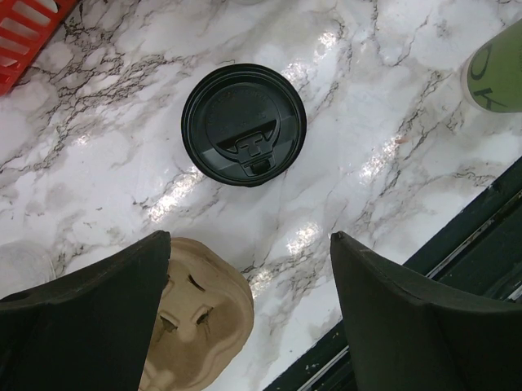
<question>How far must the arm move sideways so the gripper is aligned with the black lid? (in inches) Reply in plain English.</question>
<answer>Looks like 0.4 in to the left.</answer>
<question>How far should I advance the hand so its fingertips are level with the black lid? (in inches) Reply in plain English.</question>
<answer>5.0 in forward.</answer>
